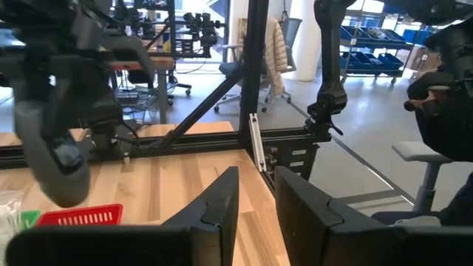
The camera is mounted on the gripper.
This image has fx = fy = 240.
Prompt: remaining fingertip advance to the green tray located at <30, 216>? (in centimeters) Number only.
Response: 19.2

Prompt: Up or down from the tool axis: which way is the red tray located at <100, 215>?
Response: down

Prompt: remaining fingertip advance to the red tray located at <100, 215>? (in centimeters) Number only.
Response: 21.4

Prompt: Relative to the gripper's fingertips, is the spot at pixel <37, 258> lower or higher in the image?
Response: lower

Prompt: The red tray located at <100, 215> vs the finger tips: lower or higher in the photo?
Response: lower

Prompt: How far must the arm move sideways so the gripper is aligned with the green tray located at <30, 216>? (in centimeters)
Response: left: 32.0

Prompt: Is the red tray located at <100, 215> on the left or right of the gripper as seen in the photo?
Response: left

